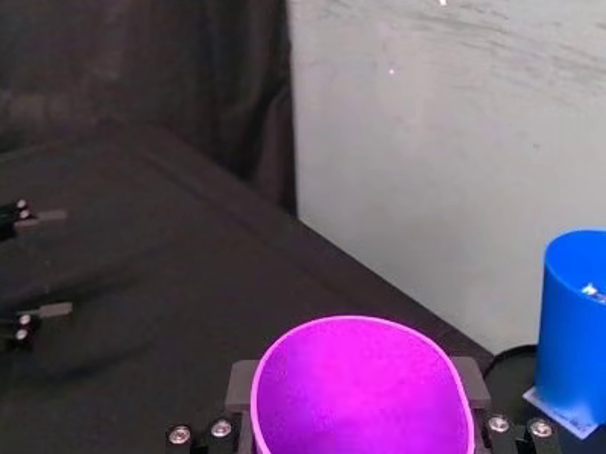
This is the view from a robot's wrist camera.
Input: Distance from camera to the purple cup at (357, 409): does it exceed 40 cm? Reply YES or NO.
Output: NO.
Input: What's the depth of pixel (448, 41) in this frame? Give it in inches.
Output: 28.9 in.
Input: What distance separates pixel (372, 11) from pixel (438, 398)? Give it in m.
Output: 0.759 m.
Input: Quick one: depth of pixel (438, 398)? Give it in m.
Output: 0.157 m.
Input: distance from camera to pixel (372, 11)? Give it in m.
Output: 0.827 m.
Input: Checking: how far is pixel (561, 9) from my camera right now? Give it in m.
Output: 0.596 m.
